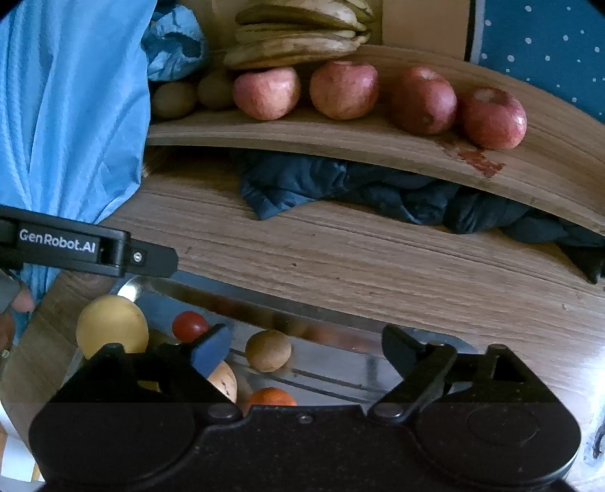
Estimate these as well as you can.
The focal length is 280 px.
Depth of the spot at (225, 23) from the viewer? 24.3 cm.
What depth does the camera see the spot at (433, 190) at? 22.4 cm.
What is the Euclidean distance between the spot at (129, 293) and the spot at (410, 39)? 35.9 cm.
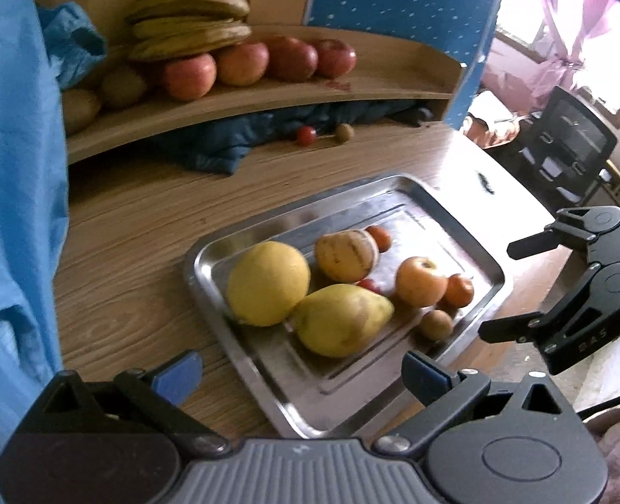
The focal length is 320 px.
Depth of the spot at (131, 77) from the viewer? 25.7 cm.
What depth does the camera see the spot at (568, 324) at? 13.6 cm.
What is the Euclidean distance between the spot at (413, 132) and the spot at (512, 298)? 32.7 cm.
